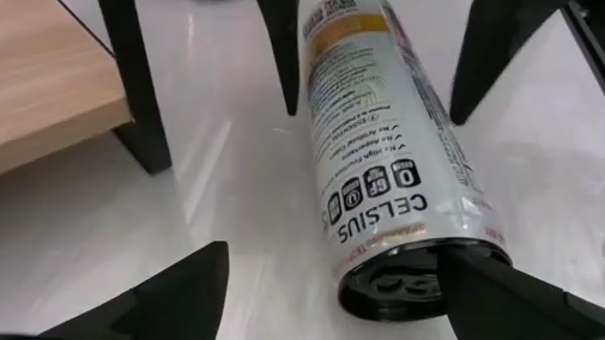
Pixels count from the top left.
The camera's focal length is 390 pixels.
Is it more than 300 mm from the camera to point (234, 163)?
No
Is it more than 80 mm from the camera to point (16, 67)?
Yes
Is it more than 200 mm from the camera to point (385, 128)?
No
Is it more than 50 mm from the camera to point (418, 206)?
Yes
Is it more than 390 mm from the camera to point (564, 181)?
No
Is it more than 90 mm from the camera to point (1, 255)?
Yes
